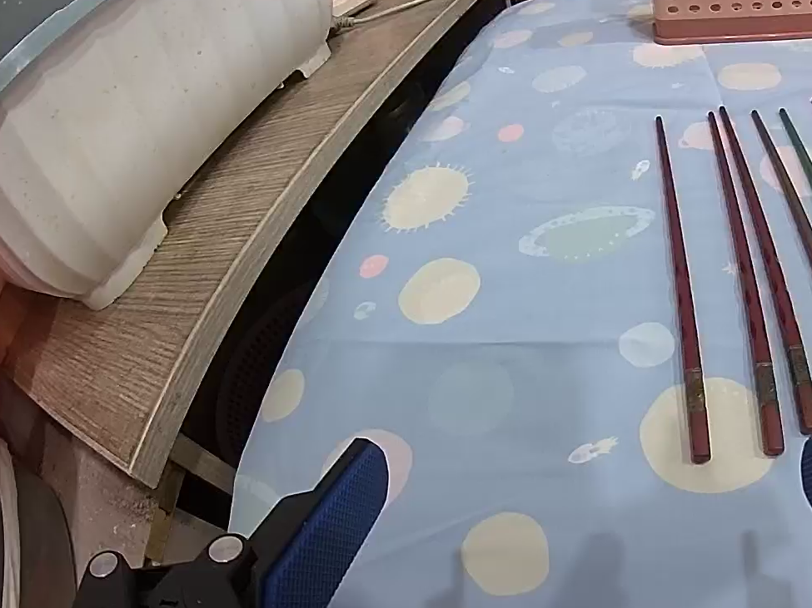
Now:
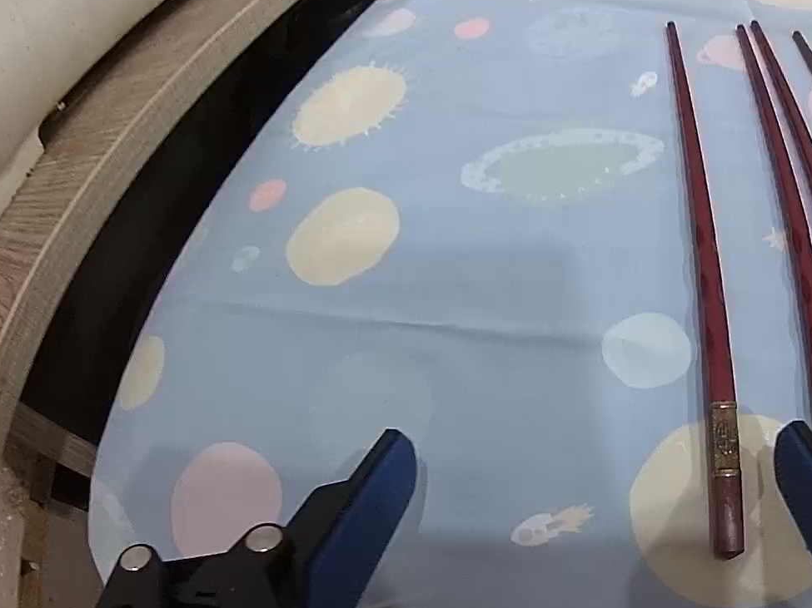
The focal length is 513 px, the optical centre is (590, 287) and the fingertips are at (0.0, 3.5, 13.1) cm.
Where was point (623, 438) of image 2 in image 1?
[632, 397]
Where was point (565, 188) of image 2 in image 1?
[589, 249]
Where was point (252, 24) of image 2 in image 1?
[344, 137]
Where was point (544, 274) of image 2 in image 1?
[579, 303]
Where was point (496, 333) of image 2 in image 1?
[551, 342]
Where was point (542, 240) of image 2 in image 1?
[577, 283]
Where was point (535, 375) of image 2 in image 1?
[577, 365]
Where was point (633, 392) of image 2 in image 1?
[639, 369]
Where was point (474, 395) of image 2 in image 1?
[539, 381]
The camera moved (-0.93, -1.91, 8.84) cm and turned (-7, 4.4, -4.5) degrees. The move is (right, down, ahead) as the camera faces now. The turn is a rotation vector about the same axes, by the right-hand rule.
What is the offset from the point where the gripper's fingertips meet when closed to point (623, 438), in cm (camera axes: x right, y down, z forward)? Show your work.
Same point in image 1: (632, 397)
Lens distortion: small
Without the rotation = (632, 397) rotated by (7, -4.4, 4.5) degrees = (586, 334)
Parallax in y = 334 - 438 = -104 px
Pixels from centre = 334 - 287 = 47 px
Depth = (focal length * move down - pixels from centre * move ahead) / parallax = (513 * (-1.91) - 47 * 8.84) / (-104) = (-979.83 - 415.48) / (-104) = -1395.31 / (-104) = 13.4 cm
Right of the camera = (x - centre x) * depth / focal length = (623 - 590) * 13.4 / 513 = 0.9 cm
Down from the camera = (y - centre y) * depth / focal length = (438 - 287) * 13.4 / 513 = 3.9 cm
Offset = (right, down, depth) - fingertips = (0.9, 3.9, 13.4) - (0.0, 3.5, 13.1) = (0.9, 0.4, 0.3) cm
Between the fingers? yes
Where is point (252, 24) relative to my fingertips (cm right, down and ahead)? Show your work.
Same point in image 1: (344, 137)
Lens distortion: too large to triangulate
Depth by eye ≈ 19.3 cm
Right of the camera ≈ -17.2 cm
Down from the camera ≈ -13.4 cm
Offset = (right, down, depth) - fingertips = (-17.2, -13.4, 19.3) - (0.0, 3.5, 13.1) = (-17.2, -16.9, 6.2) cm
Between the fingers? no
